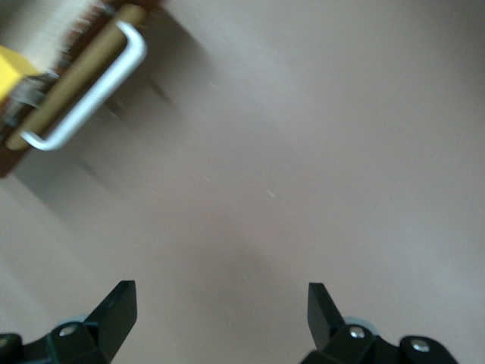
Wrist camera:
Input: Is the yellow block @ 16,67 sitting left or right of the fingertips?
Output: Left.
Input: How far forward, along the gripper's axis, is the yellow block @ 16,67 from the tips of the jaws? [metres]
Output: 0.157 metres.
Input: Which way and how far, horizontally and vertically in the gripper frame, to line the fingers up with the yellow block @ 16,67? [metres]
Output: 0.223 metres left, 0.162 metres up.
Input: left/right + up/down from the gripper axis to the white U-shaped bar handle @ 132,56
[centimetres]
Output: 10.8 centimetres left, 17.8 centimetres up.
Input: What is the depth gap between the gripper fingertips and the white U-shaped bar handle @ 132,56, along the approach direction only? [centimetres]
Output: 17.3 centimetres.
